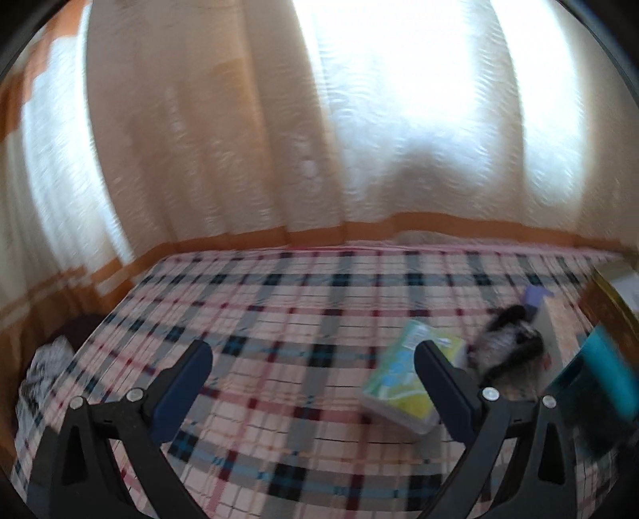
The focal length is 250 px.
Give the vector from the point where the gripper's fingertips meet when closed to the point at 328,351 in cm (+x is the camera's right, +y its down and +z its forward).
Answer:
(1.4, 3.1, 6.7)

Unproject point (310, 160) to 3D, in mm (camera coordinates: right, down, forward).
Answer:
(-2, -140, 280)

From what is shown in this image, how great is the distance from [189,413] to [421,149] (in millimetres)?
389

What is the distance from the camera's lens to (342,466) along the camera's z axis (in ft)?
0.374

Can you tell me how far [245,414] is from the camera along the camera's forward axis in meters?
0.154

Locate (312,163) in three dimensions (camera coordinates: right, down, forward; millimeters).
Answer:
(0, -137, 283)

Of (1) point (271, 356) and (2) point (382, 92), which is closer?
(1) point (271, 356)

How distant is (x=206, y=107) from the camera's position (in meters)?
0.257

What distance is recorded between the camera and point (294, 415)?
150mm

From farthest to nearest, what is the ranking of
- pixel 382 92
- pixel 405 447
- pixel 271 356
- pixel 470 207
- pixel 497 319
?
pixel 470 207 > pixel 382 92 > pixel 271 356 > pixel 497 319 > pixel 405 447

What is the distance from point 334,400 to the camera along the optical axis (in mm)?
156

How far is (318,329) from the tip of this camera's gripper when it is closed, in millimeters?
92

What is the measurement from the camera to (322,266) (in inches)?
12.15

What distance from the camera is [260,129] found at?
0.265 m

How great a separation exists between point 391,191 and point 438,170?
0.247ft

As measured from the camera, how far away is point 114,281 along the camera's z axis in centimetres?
45.7

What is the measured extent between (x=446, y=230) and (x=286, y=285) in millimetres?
241

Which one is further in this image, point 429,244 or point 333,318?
point 429,244

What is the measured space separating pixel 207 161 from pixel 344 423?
357 mm

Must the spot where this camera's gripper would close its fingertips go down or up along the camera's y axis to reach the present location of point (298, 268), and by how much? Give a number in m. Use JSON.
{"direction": "up", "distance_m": 0.041}

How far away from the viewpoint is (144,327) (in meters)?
0.253

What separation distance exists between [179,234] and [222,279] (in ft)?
0.541

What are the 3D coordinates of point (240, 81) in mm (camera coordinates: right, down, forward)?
(-92, -245, 230)

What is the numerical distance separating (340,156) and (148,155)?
315 millimetres

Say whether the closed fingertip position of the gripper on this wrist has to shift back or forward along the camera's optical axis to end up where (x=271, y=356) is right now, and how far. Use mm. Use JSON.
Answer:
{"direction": "forward", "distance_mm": 69}

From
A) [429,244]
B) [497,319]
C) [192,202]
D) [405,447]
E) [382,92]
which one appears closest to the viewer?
[405,447]

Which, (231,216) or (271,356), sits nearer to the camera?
(271,356)
